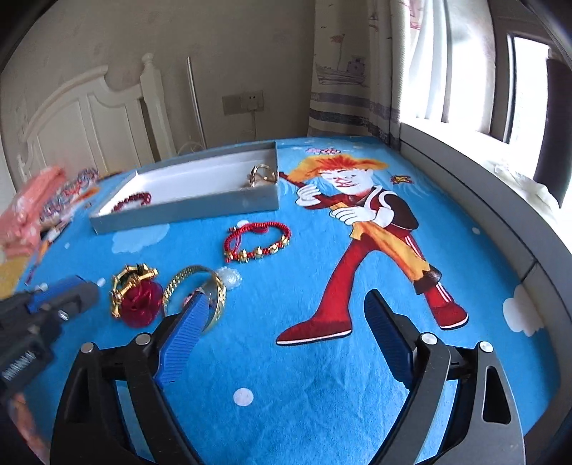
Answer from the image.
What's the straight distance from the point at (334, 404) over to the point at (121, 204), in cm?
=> roughly 39.9 centimeters
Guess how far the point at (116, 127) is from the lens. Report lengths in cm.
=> Approximately 73.3 centimeters.
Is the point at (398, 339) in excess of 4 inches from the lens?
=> Nope
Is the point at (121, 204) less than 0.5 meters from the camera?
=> Yep
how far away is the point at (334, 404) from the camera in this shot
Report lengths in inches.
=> 4.0 inches or so.
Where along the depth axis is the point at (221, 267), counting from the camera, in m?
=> The depth is 0.191 meters.
